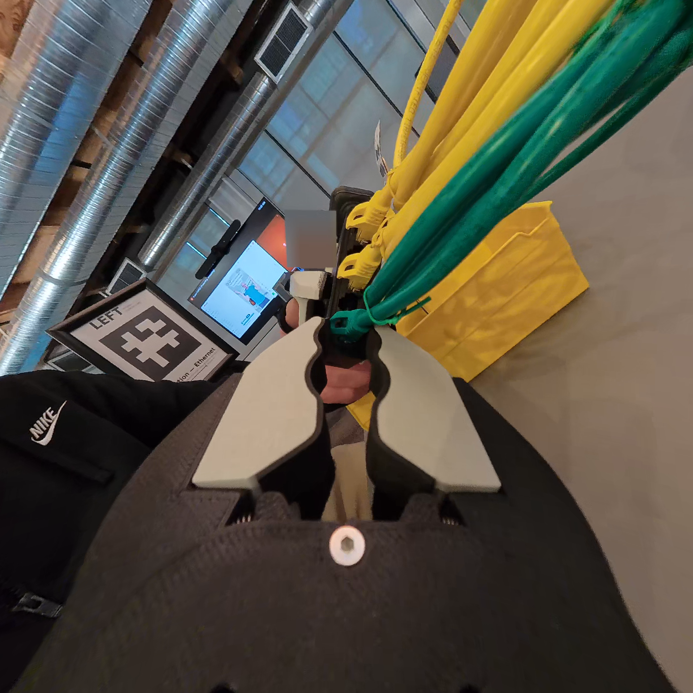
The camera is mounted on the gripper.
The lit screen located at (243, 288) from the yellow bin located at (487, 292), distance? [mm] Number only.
3837
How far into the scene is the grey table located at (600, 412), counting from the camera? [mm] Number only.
211
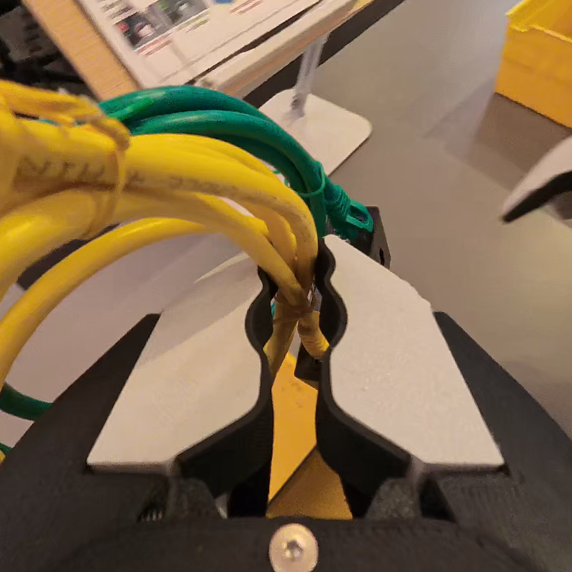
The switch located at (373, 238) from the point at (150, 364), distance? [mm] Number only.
116
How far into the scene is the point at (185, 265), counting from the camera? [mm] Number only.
479
